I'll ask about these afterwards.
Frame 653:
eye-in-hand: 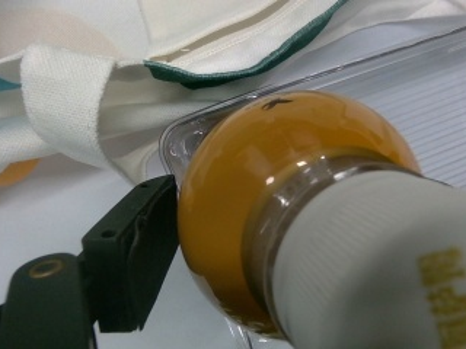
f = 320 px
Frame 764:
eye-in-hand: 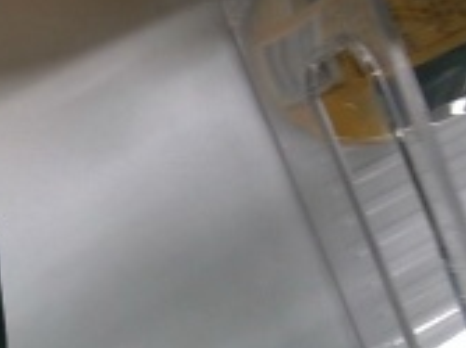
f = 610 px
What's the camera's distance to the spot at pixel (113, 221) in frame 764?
Around 16.9 cm.
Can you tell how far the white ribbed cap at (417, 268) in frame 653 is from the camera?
Somewhere near 4.4 cm.
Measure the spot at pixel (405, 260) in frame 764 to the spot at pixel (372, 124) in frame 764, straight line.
I'd say 6.7 cm.
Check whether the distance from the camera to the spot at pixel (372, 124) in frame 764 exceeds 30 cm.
Nope.
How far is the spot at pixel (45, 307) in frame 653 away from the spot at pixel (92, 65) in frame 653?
Roughly 6.9 cm in a straight line.
